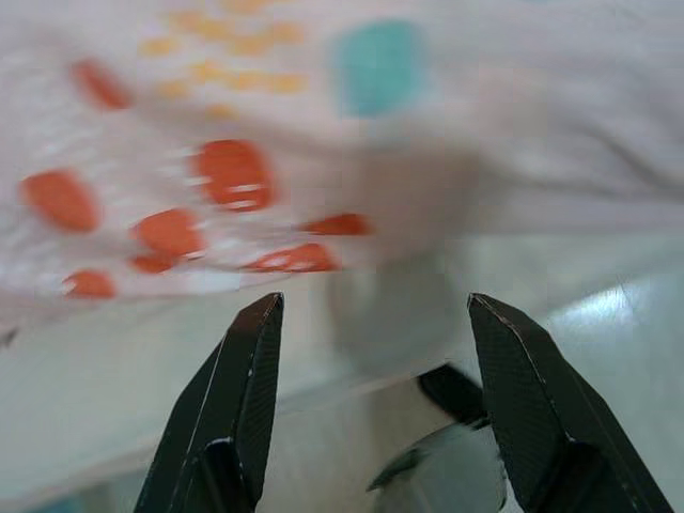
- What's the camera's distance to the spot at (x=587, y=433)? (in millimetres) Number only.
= 69
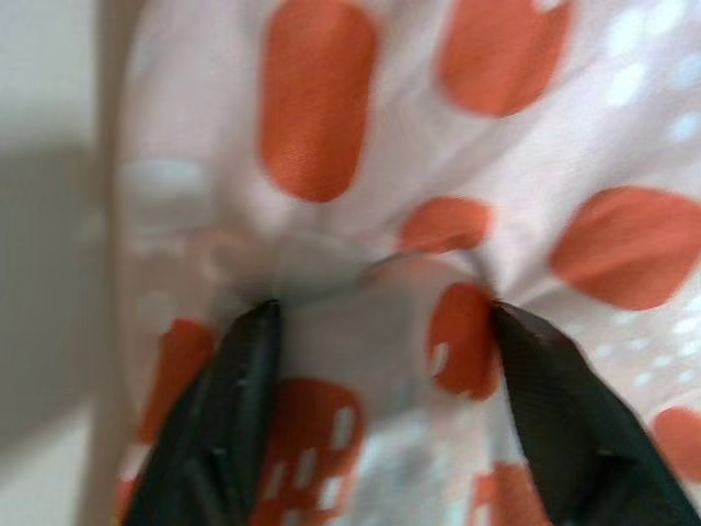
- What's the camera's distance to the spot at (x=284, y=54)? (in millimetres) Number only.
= 84
